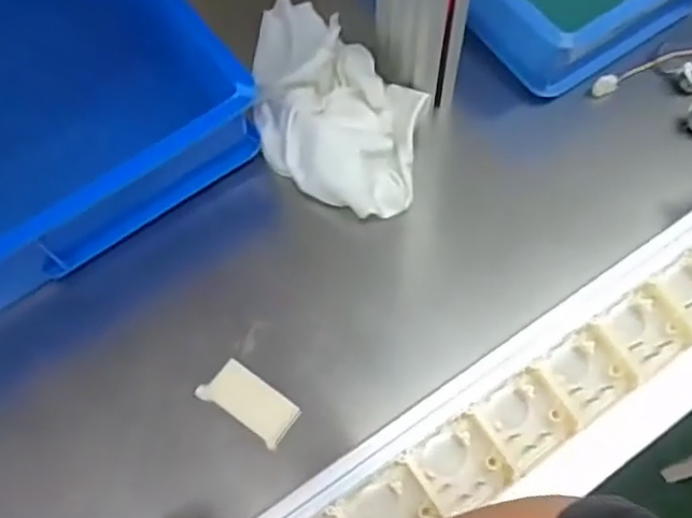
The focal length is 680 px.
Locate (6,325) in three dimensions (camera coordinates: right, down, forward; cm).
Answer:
(-29.8, 5.8, 61.2)

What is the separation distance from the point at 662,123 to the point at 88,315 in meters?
0.59

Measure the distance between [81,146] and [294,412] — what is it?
0.84 metres

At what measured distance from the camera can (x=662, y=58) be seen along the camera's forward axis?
0.69 meters

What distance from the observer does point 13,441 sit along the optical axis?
0.61 meters

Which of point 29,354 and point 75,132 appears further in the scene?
point 75,132

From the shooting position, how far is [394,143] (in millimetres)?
635

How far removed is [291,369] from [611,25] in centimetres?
42.2

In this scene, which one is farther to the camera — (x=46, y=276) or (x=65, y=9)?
(x=65, y=9)

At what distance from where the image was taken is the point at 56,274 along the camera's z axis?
0.59m

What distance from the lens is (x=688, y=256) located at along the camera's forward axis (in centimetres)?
45.4

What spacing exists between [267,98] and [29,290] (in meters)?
0.28

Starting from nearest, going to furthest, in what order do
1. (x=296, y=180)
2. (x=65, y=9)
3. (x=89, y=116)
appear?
(x=296, y=180) < (x=65, y=9) < (x=89, y=116)

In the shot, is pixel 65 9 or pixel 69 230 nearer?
pixel 69 230

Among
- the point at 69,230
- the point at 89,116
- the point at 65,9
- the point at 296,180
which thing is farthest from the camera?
the point at 89,116

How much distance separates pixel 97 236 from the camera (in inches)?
23.81

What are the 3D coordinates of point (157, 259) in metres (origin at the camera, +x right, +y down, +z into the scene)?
(-0.171, 0.000, 0.623)

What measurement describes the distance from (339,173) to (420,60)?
0.421 feet

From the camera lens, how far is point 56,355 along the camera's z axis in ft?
2.03

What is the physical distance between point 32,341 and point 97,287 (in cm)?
7.3

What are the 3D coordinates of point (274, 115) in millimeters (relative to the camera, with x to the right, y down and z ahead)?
(-67, -137, 650)

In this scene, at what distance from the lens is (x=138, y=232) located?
0.62 meters

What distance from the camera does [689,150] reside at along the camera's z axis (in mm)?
675
